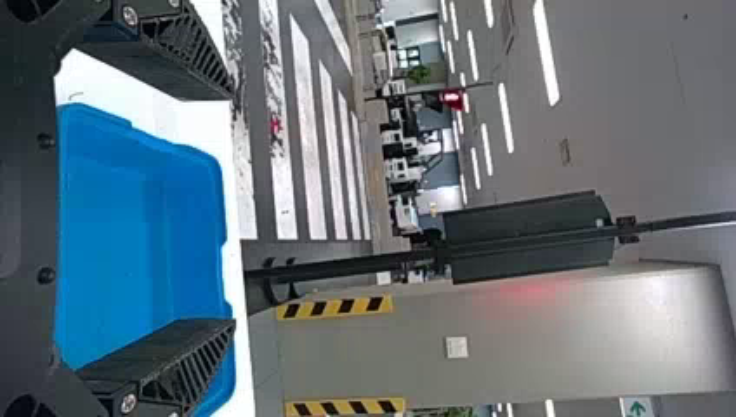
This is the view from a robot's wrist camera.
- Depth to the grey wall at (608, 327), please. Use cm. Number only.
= 219.8
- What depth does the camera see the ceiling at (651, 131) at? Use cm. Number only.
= 262.1
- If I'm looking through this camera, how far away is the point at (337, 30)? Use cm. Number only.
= 598.4
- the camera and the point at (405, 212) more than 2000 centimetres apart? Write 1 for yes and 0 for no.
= 0
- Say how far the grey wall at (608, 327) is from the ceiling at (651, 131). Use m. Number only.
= 1.430
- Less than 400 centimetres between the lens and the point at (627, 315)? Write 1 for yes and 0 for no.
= 1
